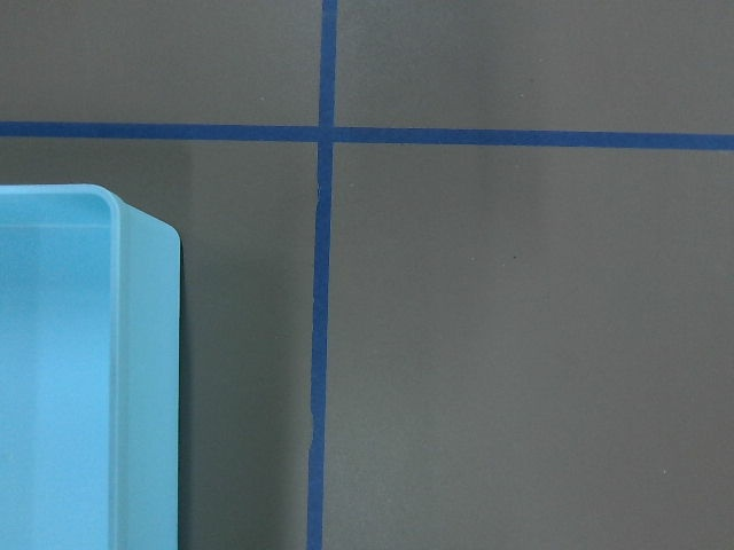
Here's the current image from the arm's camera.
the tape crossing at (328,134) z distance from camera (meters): 0.360
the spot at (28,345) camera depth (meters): 0.356
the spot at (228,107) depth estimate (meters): 0.360
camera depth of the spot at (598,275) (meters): 0.359
